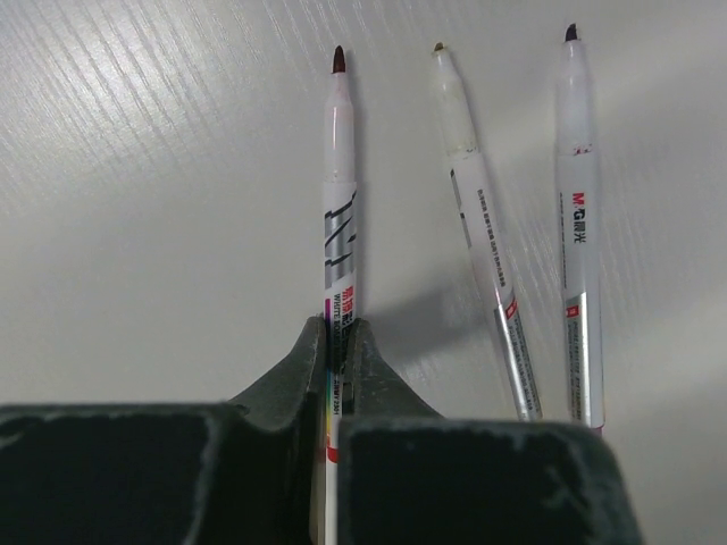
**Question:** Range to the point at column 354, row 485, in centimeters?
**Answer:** Maybe 3.1 cm.

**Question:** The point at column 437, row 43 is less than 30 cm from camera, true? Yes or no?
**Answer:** Yes

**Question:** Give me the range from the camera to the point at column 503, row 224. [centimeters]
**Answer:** Maybe 13.6 cm.

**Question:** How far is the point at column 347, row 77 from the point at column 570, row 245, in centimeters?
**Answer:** My estimate is 8.2 cm.

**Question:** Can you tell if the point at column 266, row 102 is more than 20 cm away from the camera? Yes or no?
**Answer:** No

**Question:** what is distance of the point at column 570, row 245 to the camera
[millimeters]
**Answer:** I'd estimate 133 mm.

